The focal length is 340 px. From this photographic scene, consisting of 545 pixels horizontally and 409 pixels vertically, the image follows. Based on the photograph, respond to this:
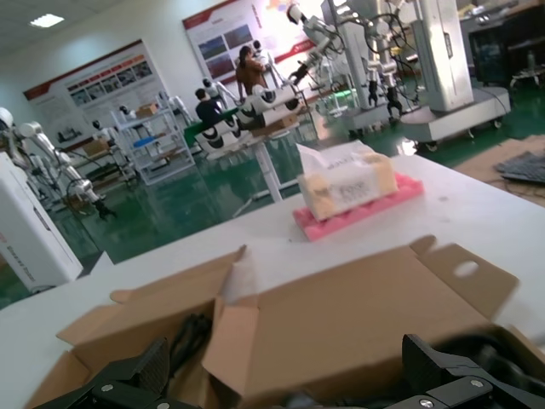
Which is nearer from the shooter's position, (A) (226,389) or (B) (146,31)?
(A) (226,389)

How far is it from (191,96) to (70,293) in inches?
244.00

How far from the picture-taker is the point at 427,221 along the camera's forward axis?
0.524 m

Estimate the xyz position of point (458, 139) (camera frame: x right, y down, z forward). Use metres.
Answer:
(1.313, -0.476, 2.357)

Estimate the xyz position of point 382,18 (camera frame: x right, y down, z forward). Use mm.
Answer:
(684, -1183, 2082)

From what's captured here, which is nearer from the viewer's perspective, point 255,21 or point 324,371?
point 324,371

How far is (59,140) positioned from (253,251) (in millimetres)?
7291

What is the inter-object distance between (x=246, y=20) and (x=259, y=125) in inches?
204.94

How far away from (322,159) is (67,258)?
2.209m

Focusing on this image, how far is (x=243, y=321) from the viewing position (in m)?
0.429

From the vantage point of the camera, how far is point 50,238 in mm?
2147

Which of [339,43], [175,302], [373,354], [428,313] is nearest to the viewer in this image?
[373,354]

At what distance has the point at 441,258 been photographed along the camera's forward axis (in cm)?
40.0

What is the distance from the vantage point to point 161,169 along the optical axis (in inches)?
238.83

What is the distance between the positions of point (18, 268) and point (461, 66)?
312.9 centimetres

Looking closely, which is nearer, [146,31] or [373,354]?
[373,354]

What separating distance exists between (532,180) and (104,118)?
6.969 metres

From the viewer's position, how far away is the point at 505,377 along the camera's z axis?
0.751ft

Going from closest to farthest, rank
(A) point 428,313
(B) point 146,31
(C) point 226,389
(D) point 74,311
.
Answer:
(A) point 428,313 → (C) point 226,389 → (D) point 74,311 → (B) point 146,31

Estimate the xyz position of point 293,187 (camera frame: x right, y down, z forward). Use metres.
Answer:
(0.168, -0.159, 2.922)

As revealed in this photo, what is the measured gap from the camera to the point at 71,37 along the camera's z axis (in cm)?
604.2

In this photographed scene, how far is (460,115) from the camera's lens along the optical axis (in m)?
2.213

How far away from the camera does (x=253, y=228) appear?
0.765 metres
